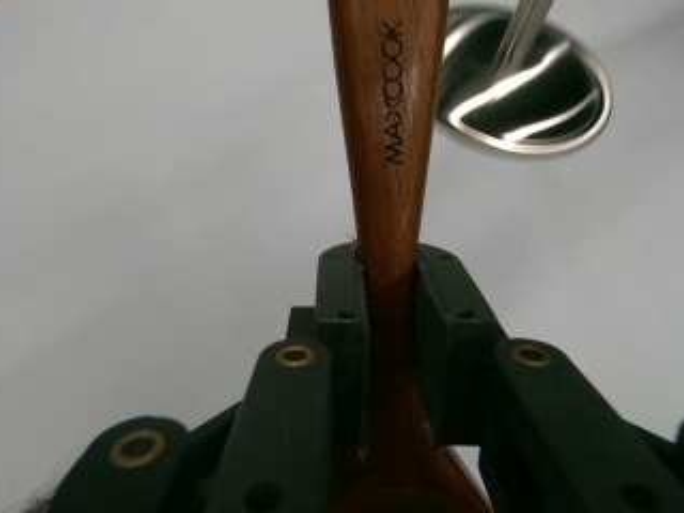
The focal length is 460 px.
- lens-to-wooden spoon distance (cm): 8.6
